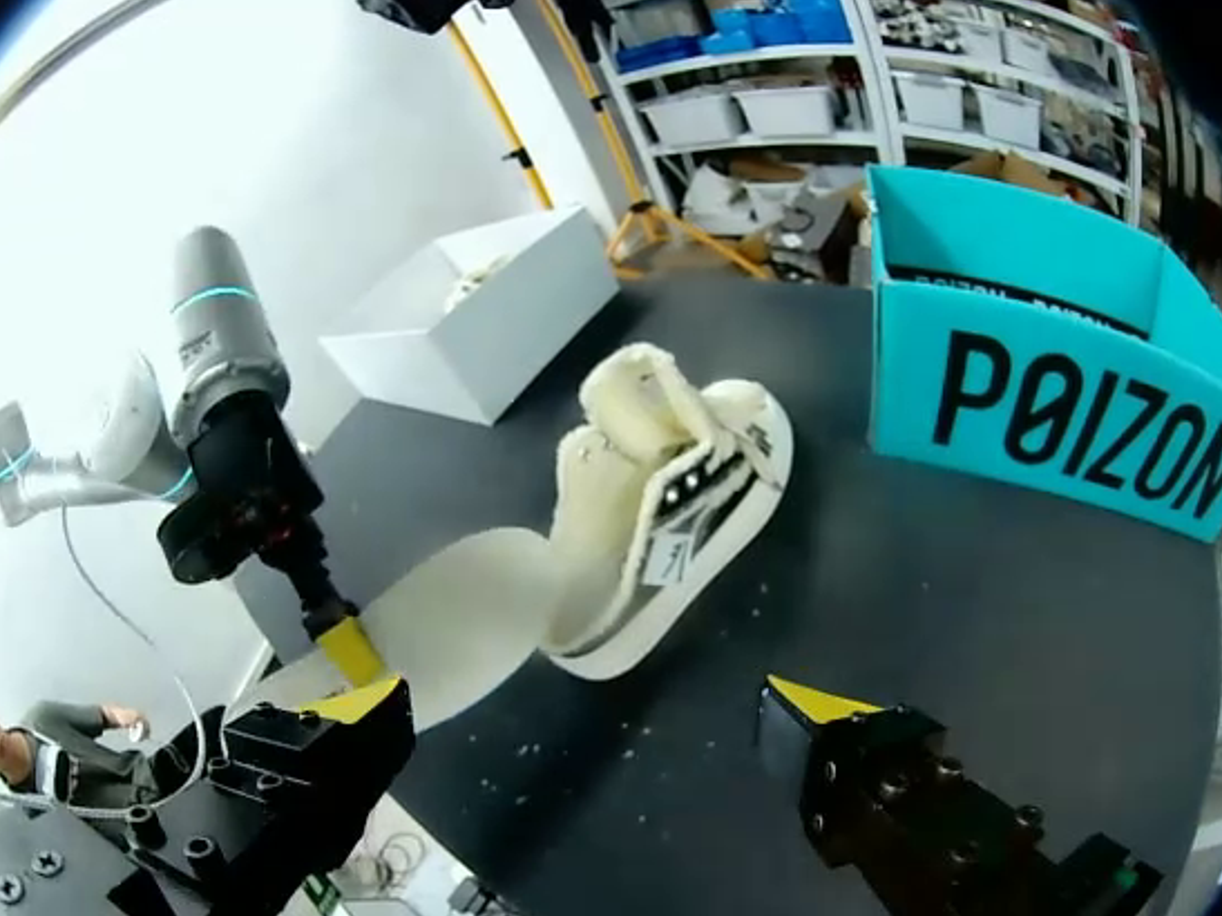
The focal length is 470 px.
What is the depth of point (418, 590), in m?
0.251
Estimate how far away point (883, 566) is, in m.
0.274
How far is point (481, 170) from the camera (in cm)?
158.3
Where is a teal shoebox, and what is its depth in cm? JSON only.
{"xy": [979, 394], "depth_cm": 22.3}
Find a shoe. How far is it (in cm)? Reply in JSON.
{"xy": [671, 476], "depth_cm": 25.8}
